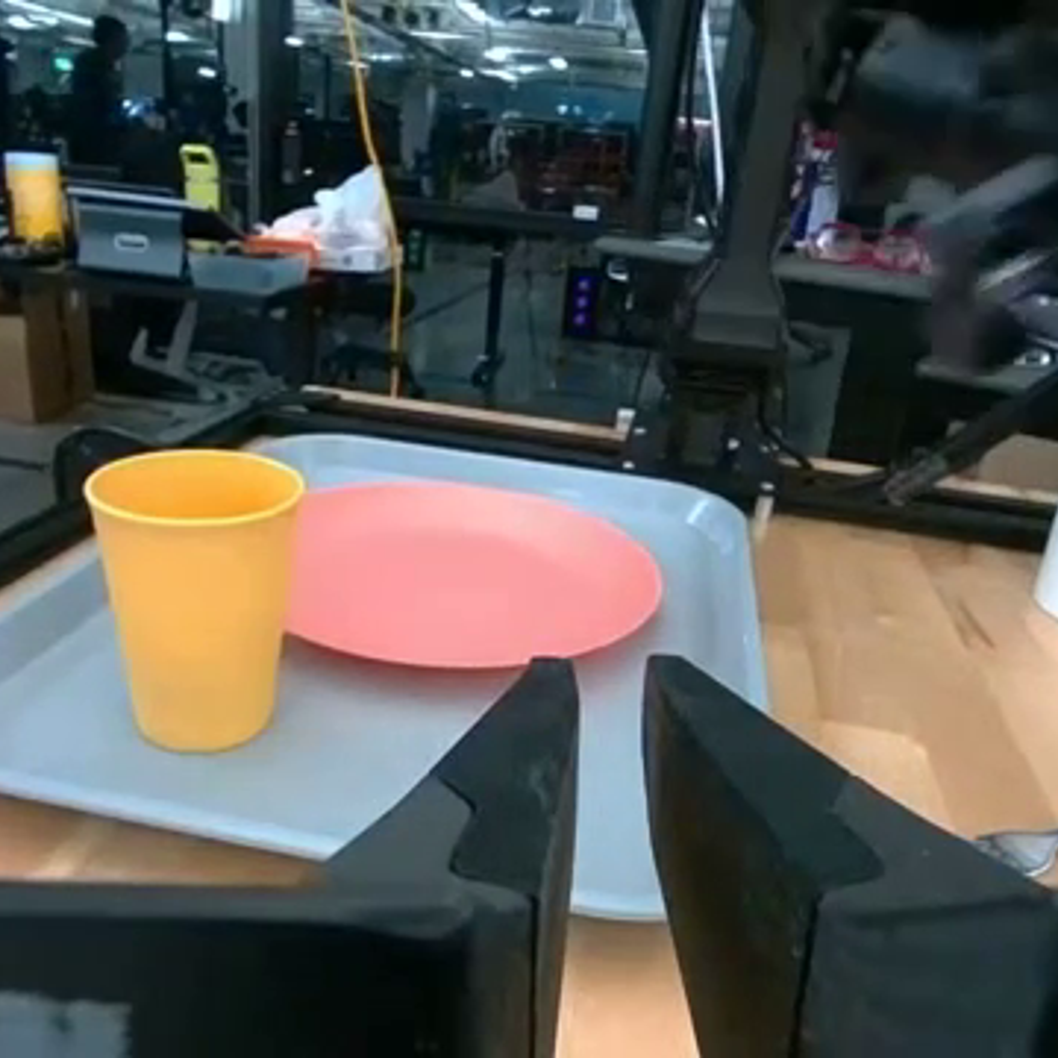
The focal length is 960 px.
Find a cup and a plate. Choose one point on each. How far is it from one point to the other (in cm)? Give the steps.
Cup: pixel (195, 589), depth ~ 35.2 cm
Plate: pixel (462, 568), depth ~ 56.3 cm
Gap in the image plane ~ 8.7 cm
Depth gap = 56.3 - 35.2 = 21.1 cm
Straight-line distance = sqrt(gap in the image plane**2 + depth gap**2) = sqrt(8.7**2 + 21.1**2) = 22.8 cm
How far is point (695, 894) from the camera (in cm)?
8.2
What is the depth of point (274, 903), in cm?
3.5
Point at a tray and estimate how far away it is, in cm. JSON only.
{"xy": [10, 706], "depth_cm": 40.2}
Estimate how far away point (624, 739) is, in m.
0.430
